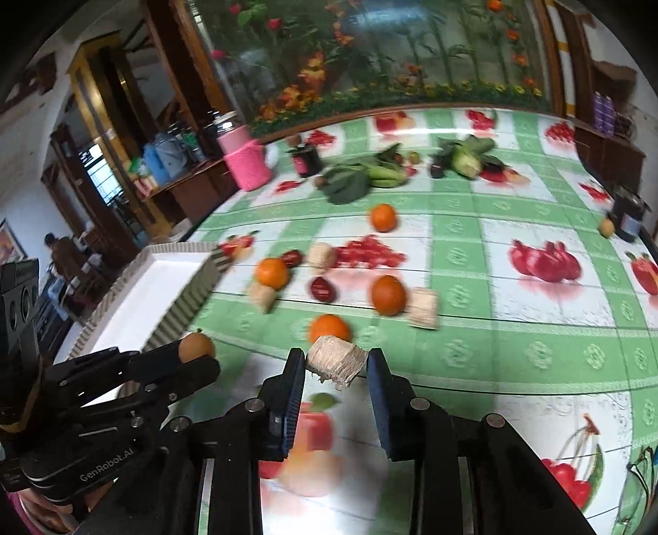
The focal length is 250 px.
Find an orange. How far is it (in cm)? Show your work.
Location: (327, 324)
Edge pixels: (309, 329), (348, 327)
Apparent span = sqrt((348 - 309)**2 + (329 - 327)**2) = 39 px
True span ~ 2.9 cm
Depth = focal length * true span / apparent span = 250 * 2.9 / 39 = 18.6 cm
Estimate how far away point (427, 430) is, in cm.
6.5
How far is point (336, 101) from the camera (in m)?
1.026
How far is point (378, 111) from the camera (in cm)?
96.6
